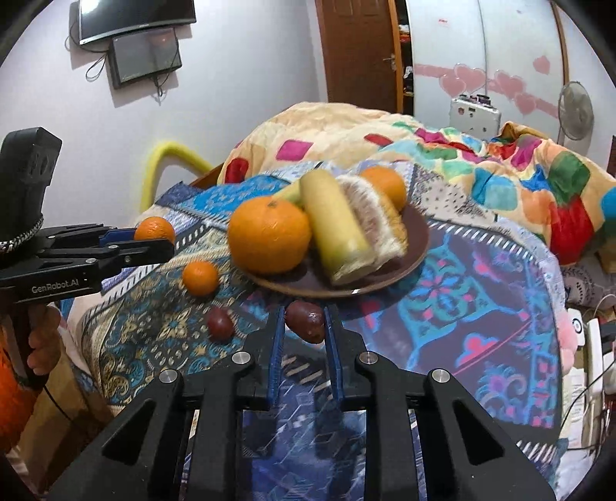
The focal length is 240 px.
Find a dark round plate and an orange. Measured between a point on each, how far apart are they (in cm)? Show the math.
Dark round plate: at (307, 280), depth: about 18.6 cm
Orange: at (268, 234), depth: about 16.3 cm
Offset in the image plane: about 4.4 cm
Depth offset = 18.6 - 16.3 = 2.3 cm
Total distance = sqrt(offset in the image plane^2 + depth offset^2) = sqrt(4.4^2 + 2.3^2) = 5.0 cm
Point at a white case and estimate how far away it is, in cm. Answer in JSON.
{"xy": [473, 115], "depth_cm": 103.5}
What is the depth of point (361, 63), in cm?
186.6
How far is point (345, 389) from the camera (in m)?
0.066
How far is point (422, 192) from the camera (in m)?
0.360
